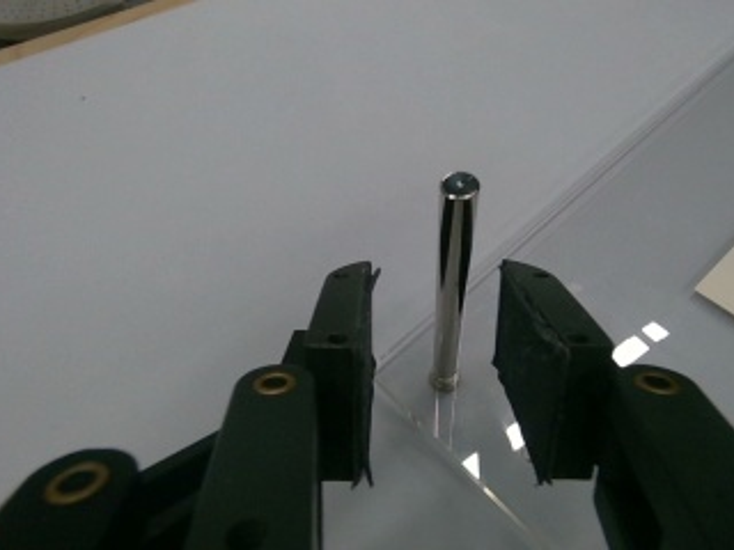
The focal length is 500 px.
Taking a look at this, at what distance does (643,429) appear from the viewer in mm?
59

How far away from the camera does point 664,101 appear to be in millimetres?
189

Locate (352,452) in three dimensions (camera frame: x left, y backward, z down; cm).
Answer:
(0.2, -7.8, 2.8)

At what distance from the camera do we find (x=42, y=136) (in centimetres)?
21.1

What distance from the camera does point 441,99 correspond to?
20.2 cm

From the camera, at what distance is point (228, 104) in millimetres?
213

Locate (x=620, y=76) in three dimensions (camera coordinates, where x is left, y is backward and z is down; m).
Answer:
(-0.105, -0.201, -0.082)

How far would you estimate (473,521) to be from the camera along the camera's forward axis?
0.108 m

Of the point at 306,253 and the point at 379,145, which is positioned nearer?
the point at 306,253

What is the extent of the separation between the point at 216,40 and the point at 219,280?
0.152m

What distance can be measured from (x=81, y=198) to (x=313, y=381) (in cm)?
15.6

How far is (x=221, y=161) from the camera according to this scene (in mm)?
191

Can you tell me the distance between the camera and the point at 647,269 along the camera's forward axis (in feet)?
0.469

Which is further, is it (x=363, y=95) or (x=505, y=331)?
(x=363, y=95)

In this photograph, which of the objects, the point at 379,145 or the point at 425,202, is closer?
the point at 425,202

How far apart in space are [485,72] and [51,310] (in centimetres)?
18.6

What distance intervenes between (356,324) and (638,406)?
1.64 inches

